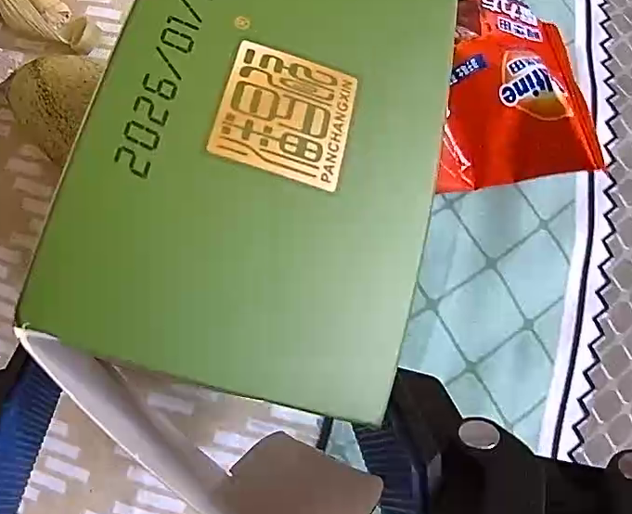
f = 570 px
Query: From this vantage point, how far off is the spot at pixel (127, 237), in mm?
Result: 83 mm
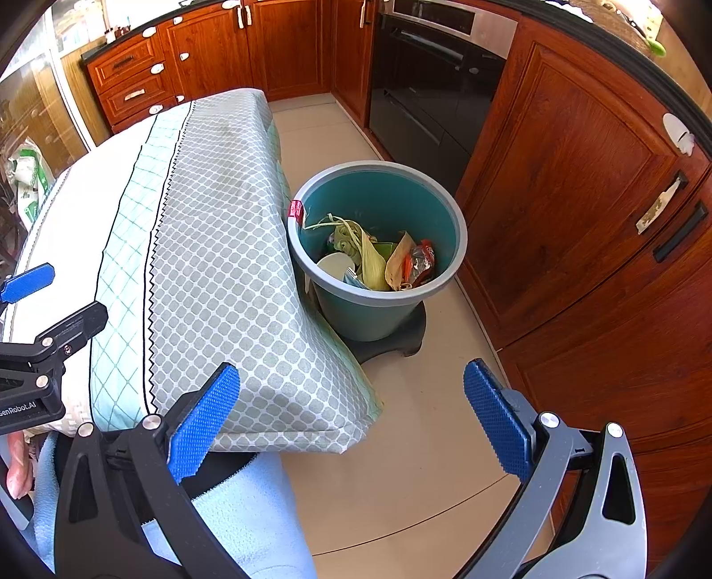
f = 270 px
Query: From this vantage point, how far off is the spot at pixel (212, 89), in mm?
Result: 985 mm
